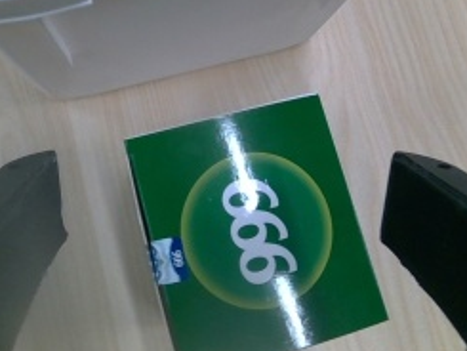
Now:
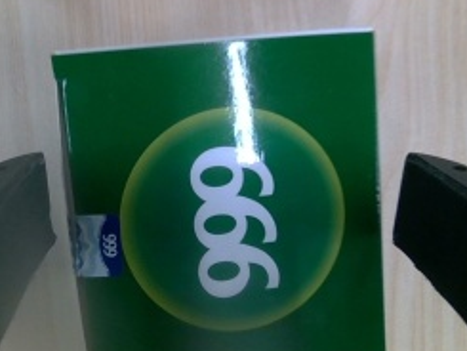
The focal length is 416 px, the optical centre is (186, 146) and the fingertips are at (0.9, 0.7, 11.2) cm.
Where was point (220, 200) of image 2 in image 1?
[245, 215]
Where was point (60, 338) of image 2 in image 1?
out of view
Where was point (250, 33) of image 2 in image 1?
[240, 109]
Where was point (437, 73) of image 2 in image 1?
[385, 120]
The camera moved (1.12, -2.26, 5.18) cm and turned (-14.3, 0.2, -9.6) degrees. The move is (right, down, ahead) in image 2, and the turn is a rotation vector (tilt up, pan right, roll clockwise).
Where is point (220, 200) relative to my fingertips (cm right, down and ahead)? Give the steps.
Same point in image 1: (245, 215)
Lens distortion: small
Without the rotation = (245, 215) rotated by (14.3, -0.2, 9.6) degrees = (239, 120)
Disparity in y = 120 - 200 = -80 px
Pixels from centre = 120 - 146 = -26 px
Depth = (focal length * move down - pixels from centre * move ahead) / disparity = (416 * (-2.26) - (-26) * 5.18) / (-80) = (-940.16 - (-134.68)) / (-80) = -805.48 / (-80) = 10.1 cm
Right of the camera = (x - centre x) * depth / focal length = (220 - 186) * 10.1 / 416 = 0.8 cm
Down from the camera = (y - centre y) * depth / focal length = (200 - 146) * 10.1 / 416 = 1.3 cm
From the fingertips = (right, down, depth) - fingertips = (0.8, 1.3, 10.1) - (0.9, 0.7, 11.2) = (-0.1, 0.6, -1.1) cm
Between the fingers? yes
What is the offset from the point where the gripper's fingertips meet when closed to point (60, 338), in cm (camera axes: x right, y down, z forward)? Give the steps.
Same point in image 1: out of view, so can't triangulate
Depth by eye ≈ 18.3 cm
Right of the camera = (x - centre x) * depth / focal length = (60 - 186) * 18.3 / 416 = -5.5 cm
Down from the camera = (y - centre y) * depth / focal length = (338 - 146) * 18.3 / 416 = 8.4 cm
From the fingertips = (right, down, depth) - fingertips = (-5.5, 8.4, 18.3) - (0.9, 0.7, 11.2) = (-6.4, 7.7, 7.1) cm
Between the fingers? no
